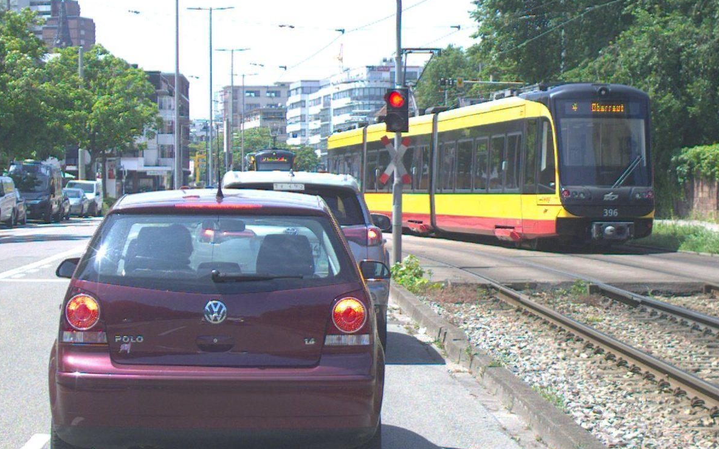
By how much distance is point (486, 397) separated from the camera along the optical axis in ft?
50.3

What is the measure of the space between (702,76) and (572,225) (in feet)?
109

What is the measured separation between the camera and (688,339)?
819 inches

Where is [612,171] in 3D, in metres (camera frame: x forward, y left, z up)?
(41.68, -5.05, 1.05)

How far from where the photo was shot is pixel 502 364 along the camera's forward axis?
16632 millimetres

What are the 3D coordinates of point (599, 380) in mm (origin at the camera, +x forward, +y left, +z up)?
(16619, -1904, -1224)

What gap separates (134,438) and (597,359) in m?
9.52

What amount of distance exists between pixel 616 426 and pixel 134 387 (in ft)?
15.0

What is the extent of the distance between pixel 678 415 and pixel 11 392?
4682 mm

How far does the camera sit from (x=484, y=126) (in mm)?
50721

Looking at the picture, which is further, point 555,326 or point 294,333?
point 555,326

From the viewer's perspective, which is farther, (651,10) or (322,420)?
(651,10)

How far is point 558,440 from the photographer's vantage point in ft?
42.0

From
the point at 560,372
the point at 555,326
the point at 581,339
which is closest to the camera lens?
the point at 560,372

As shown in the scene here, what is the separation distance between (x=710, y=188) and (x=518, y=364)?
188 ft

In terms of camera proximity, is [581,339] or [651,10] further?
[651,10]

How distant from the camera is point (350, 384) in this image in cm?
958

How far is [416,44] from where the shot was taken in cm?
3517

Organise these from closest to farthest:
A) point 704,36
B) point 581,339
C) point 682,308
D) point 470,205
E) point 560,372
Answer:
point 560,372 → point 581,339 → point 682,308 → point 470,205 → point 704,36

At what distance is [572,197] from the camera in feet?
137

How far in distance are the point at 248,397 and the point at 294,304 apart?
0.48 meters

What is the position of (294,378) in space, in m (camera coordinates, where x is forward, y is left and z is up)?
(9.50, 0.30, -0.70)

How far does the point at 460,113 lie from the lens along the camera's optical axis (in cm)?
5408
